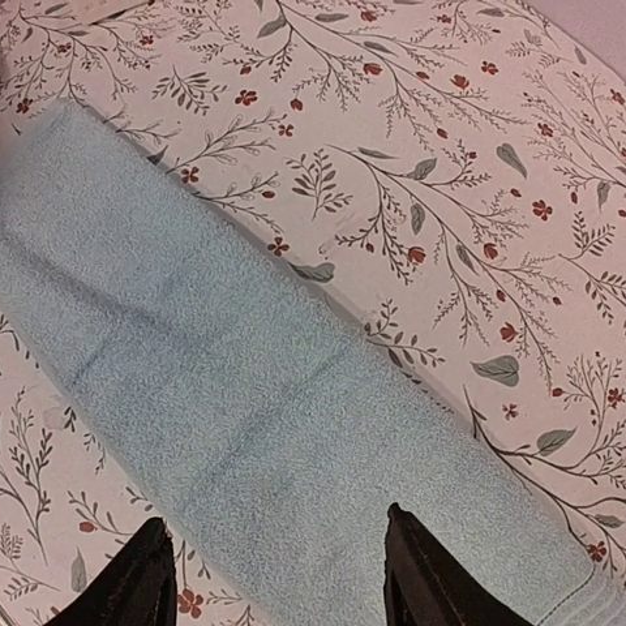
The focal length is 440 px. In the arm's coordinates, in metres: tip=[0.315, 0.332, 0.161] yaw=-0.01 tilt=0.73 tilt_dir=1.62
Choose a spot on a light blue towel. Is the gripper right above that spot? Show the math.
Light blue towel: at (273, 436)
Spot straight below the gripper: (292, 479)
Error right in the picture ≈ -0.010 m
Error up in the picture ≈ 0.025 m
Picture right, in the arm's axes = (cos(yaw), sin(yaw)) = (cos(-0.01), sin(-0.01)) = (1.000, -0.010)
Picture up, in the arm's axes = (-sin(yaw), cos(yaw)) = (0.010, 1.000)
Move = error right × picture right + error up × picture up = -0.010 × (1.000, -0.010) + 0.025 × (0.010, 1.000) = (-0.010, 0.025) m
Goal = tip + move = (0.315, 0.332) + (-0.010, 0.025) = (0.305, 0.357) m
Distance to move = √((-0.010)² + 0.025²) = 0.027 m
Lined up (within 0.02 m)? 0.027 ≥ 0.02, so no
